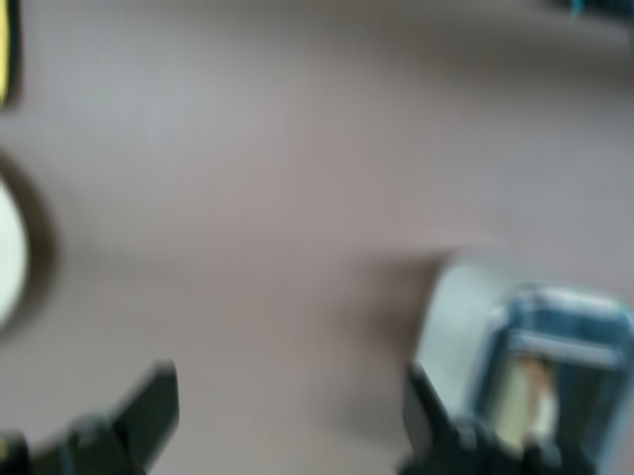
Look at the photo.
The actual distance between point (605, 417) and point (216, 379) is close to 46 centimetres.
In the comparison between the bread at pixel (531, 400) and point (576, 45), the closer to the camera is the bread at pixel (531, 400).
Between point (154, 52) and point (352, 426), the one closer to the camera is point (154, 52).
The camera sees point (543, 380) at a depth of 36 centimetres.
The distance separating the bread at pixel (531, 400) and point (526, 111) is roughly 36 centimetres.
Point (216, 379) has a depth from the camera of 54 centimetres.
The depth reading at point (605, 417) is 37 centimetres.
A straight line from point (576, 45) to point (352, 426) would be 60 centimetres long.
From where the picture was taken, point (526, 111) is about 50 centimetres away.
